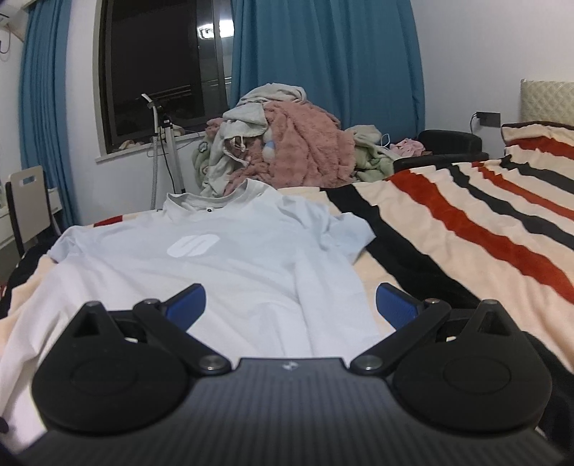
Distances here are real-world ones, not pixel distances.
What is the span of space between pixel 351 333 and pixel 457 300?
0.163 meters

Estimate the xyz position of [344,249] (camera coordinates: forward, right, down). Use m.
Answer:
(0.423, 0.085, 0.042)

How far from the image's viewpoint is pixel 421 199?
0.582 metres

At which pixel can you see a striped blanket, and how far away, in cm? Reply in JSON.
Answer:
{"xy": [466, 229], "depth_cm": 46.0}

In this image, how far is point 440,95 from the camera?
1.587 metres

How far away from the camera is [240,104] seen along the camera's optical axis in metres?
1.410

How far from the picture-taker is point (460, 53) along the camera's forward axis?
4.103 feet

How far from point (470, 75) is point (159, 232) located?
1.902m

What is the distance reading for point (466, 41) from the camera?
1.143 metres

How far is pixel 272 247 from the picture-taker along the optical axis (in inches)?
17.19

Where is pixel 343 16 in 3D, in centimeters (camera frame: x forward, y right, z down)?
(147.2, 38.1, -150.3)

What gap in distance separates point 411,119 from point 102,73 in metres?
2.408

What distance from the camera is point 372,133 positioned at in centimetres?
157.9

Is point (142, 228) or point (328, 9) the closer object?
point (142, 228)

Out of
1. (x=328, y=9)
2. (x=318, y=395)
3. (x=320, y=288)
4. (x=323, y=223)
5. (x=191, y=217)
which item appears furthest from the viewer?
(x=328, y=9)

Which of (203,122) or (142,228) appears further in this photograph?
(203,122)

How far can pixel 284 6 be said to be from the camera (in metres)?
1.367

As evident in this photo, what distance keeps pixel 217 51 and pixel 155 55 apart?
0.472m
